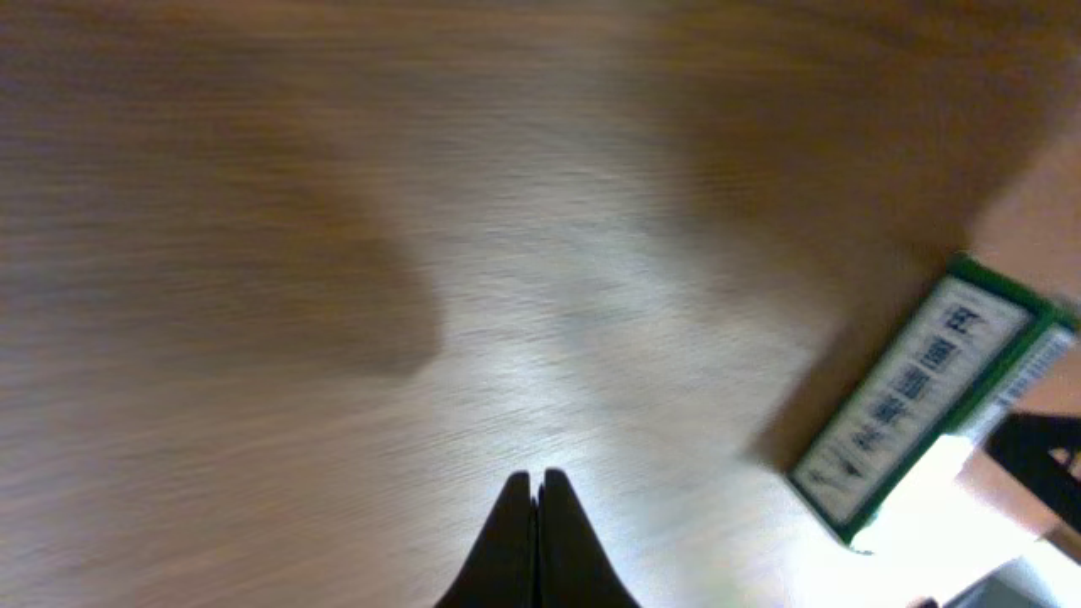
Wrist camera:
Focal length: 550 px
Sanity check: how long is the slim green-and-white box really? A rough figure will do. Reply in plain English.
My estimate is 10 cm.
